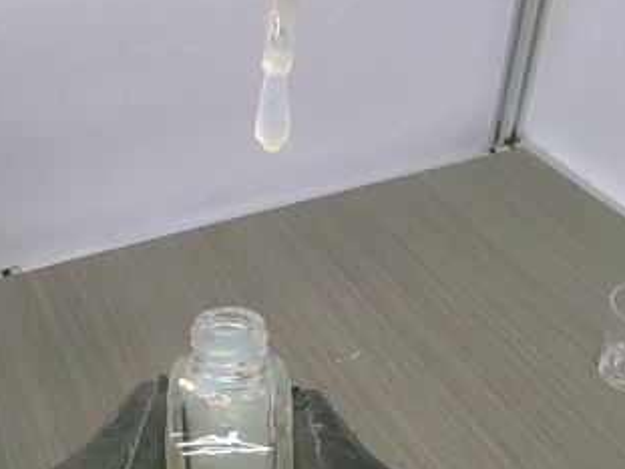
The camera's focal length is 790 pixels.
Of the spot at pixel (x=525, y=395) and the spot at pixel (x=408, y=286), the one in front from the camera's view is the spot at pixel (x=525, y=395).
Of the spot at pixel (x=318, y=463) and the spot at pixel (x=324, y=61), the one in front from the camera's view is the spot at pixel (x=318, y=463).
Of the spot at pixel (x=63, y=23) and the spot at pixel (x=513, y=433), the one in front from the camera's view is the spot at pixel (x=513, y=433).
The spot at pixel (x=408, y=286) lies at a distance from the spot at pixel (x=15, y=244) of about 42 centimeters.
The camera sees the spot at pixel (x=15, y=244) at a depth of 82 centimeters.
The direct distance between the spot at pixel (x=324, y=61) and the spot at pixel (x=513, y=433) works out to 46 centimeters.
